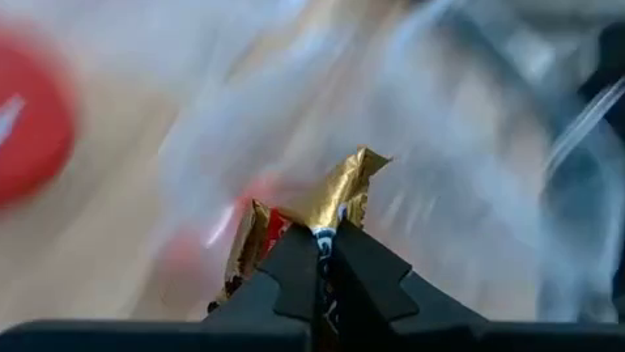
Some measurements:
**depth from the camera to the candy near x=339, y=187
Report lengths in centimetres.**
approx. 10.3 centimetres

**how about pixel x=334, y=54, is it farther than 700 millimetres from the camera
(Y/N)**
N

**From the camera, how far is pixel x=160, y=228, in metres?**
approx. 0.304 metres

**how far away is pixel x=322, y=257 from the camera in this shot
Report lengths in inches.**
approx. 3.4 inches

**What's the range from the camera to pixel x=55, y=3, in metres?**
approx. 0.319 metres

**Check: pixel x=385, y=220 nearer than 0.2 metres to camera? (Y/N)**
N

